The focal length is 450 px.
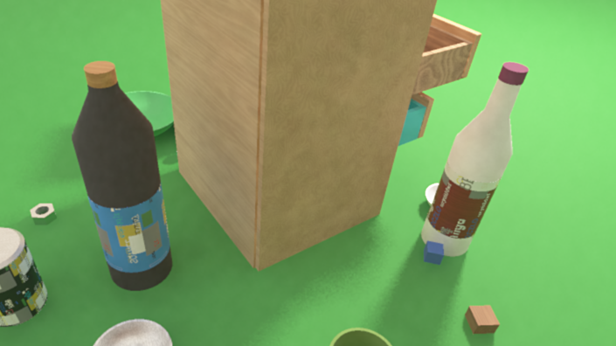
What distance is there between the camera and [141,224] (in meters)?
0.537

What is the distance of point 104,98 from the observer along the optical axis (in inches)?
17.84

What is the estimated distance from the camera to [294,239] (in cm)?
66.5

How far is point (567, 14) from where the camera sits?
5.894ft

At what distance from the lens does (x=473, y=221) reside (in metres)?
0.673

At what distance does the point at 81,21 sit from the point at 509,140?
128.9cm

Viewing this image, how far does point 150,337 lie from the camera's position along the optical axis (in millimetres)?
542

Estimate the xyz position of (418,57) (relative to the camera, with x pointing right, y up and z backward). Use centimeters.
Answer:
(14.5, 15.2, -60.3)

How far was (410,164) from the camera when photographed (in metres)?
0.906

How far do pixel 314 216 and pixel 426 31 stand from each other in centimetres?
29.2

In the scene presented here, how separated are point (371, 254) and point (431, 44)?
1.193 feet

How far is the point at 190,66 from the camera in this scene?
0.614 meters

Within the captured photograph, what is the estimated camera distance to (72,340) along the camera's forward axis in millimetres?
537

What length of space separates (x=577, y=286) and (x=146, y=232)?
633 millimetres

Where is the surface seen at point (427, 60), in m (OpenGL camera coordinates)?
(0.174, 0.163, -0.668)

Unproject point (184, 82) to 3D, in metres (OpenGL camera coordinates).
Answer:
(-0.182, 0.133, -0.652)
